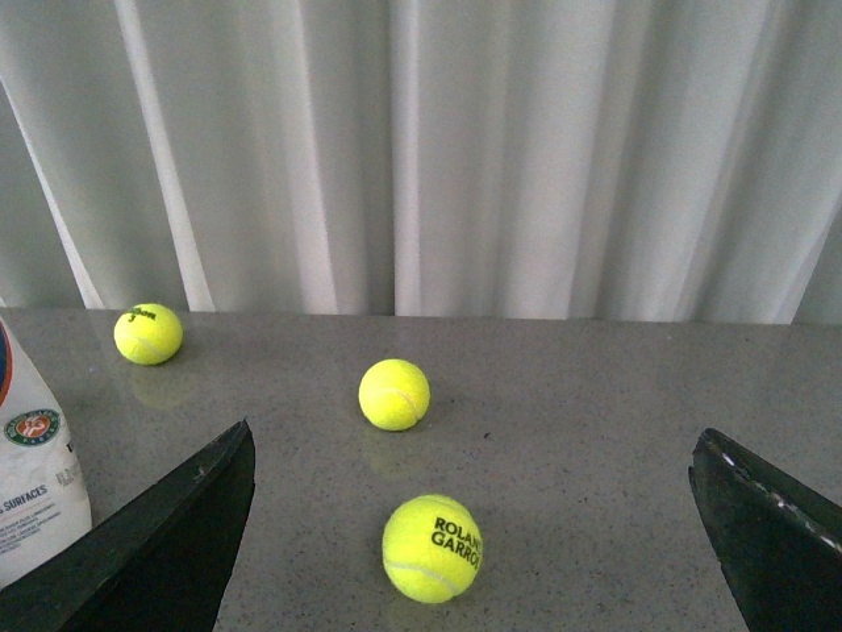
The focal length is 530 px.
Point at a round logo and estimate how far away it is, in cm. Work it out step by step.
Position in the image: (33, 428)
Edge pixels: (31, 411), (31, 445)
Size in the image = 445 - 411 = 34 px
Actual size ≈ 2.1 cm
Depth = focal length × actual size / size in the image = 530 × 2.1 / 34 = 32.7 cm
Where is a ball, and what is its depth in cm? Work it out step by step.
Position in the image: (430, 533)
Edge pixels: (383, 549), (482, 549)
Size in the image = 482 - 383 = 99 px
Actual size ≈ 6.6 cm
Depth = focal length × actual size / size in the image = 530 × 6.6 / 99 = 35.3 cm
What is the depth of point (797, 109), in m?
0.59
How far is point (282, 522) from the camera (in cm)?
41.4
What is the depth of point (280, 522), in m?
0.41
